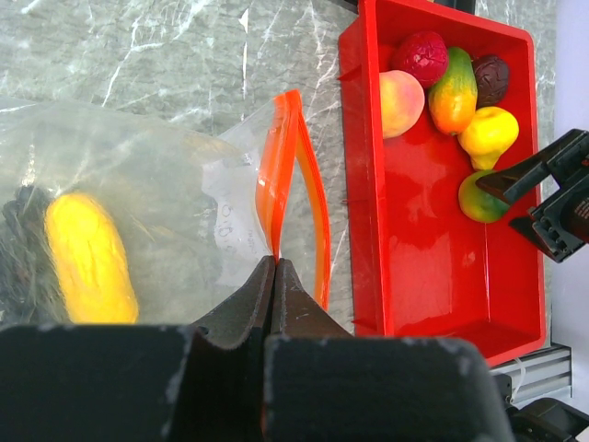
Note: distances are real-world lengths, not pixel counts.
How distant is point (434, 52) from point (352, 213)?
213mm

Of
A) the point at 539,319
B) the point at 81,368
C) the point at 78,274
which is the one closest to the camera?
the point at 81,368

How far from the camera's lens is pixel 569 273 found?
2.208ft

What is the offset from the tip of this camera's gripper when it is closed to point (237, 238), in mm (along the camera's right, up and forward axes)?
(-51, 3, 221)

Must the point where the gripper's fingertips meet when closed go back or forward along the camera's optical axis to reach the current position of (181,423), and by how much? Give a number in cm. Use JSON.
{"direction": "back", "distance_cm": 11.4}

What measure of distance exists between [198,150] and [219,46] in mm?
112

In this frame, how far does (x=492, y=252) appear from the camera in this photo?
1.790 ft

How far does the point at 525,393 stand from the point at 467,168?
405 mm

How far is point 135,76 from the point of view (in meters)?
0.333

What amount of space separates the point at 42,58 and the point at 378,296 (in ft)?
1.234

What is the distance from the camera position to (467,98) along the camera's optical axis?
0.454 metres

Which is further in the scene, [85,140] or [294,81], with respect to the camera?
[294,81]

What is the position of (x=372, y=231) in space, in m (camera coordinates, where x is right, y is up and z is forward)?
(0.083, -0.009, 0.378)

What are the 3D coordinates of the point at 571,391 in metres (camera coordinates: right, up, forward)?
(0.522, -0.316, 0.670)

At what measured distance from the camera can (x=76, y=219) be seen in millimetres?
274

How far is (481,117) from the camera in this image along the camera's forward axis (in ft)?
1.592

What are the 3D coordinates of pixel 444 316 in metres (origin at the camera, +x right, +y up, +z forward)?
(0.217, -0.134, 0.515)

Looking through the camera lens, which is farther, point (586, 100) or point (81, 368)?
point (586, 100)

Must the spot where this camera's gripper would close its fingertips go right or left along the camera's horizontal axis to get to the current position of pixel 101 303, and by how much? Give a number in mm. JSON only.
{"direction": "left", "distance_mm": 143}

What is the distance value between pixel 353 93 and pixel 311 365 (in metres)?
0.416

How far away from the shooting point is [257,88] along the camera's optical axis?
38.8 cm

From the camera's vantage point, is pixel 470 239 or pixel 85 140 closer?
pixel 85 140

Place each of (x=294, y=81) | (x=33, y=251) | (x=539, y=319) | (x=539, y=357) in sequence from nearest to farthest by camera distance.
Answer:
(x=33, y=251), (x=294, y=81), (x=539, y=319), (x=539, y=357)

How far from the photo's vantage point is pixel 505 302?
0.534m

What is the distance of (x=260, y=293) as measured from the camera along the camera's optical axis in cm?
10.2

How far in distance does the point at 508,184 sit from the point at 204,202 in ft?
1.098

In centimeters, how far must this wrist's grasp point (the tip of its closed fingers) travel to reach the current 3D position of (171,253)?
22.7
